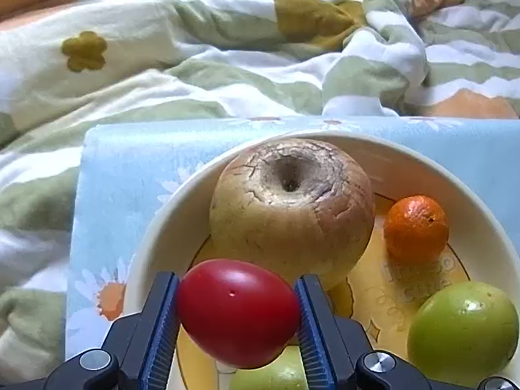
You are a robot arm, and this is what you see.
Measured side to side, is the small red tomato at (x=239, y=311) larger than 2 inches?
Answer:
no
Determine the distance from the green apple at (x=464, y=332) to the small red tomato at (x=239, y=311). Use inches.
Answer:
4.1
So how far away from us is the green apple at (x=464, y=332) in this picture? Use inches.
Answer:
5.6
Work out whether the small red tomato at (x=239, y=311) or the light blue daisy cloth is the more distant one.
Answer:
light blue daisy cloth
